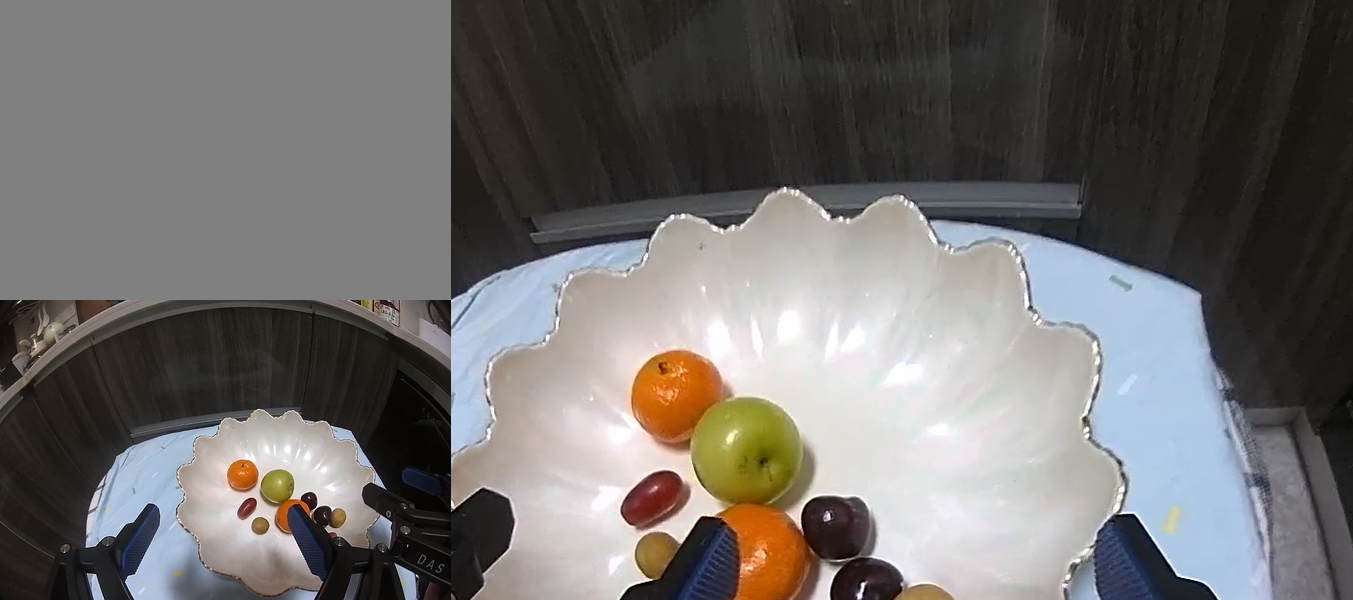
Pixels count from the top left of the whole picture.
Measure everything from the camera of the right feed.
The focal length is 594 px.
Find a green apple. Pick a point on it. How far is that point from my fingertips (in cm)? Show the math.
Where the fingertips would meet: at (920, 527), depth ~ 12.9 cm
Green apple: at (746, 451), depth ~ 23.6 cm
Forward = object depth - fingertip depth = 23.6 - 12.9 = 10.7 cm
Right of the fingertips ~ -7.1 cm
Down from the fingertips ~ -0.1 cm
Distance = sqrt(forward**2 + right**2 + down**2) = sqrt(10.7**2 + (-7.1)**2 + (-0.1)**2) = 12.8 cm
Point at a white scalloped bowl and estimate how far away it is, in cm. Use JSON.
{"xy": [907, 320], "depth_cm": 29.8}
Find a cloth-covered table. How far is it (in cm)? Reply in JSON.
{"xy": [1156, 377], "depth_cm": 29.1}
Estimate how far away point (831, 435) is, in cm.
28.9
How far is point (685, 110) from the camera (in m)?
0.46
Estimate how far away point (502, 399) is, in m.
0.24
